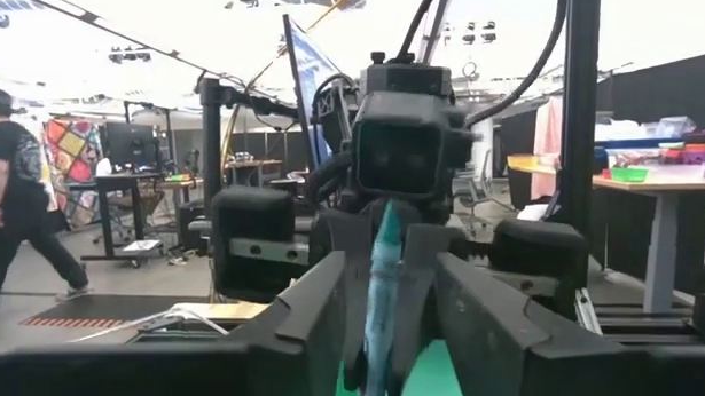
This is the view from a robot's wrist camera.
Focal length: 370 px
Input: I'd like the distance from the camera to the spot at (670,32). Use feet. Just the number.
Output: 9.8
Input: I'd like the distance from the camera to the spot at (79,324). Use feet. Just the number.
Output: 8.4
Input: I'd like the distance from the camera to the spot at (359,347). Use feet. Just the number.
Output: 0.4
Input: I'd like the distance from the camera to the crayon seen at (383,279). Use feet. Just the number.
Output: 0.4
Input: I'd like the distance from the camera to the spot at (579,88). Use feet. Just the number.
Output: 1.7
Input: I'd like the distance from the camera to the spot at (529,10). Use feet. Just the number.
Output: 13.0
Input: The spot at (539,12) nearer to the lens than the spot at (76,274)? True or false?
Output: False.
